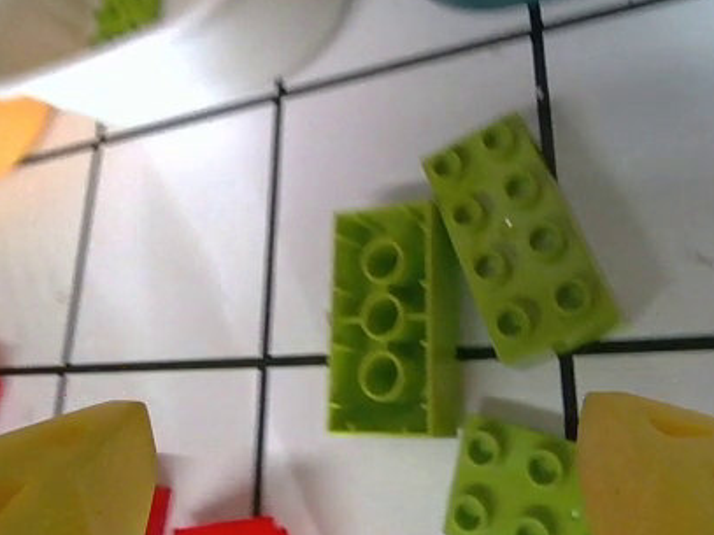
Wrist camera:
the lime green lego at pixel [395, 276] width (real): 3.6 cm
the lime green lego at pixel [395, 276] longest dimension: 6.3 cm
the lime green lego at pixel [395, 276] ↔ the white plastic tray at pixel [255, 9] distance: 9.5 cm
